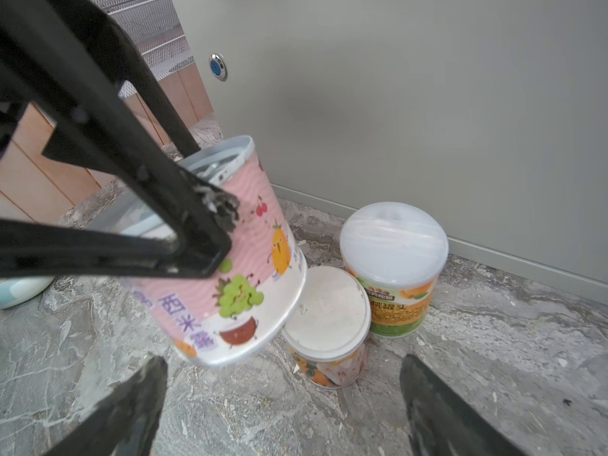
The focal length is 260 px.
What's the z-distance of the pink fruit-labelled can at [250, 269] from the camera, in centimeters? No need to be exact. 9
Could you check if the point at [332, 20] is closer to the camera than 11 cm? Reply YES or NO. NO
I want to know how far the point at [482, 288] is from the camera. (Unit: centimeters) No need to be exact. 25
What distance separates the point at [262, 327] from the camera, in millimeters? 97
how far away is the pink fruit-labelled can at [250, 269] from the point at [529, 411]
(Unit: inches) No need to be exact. 9
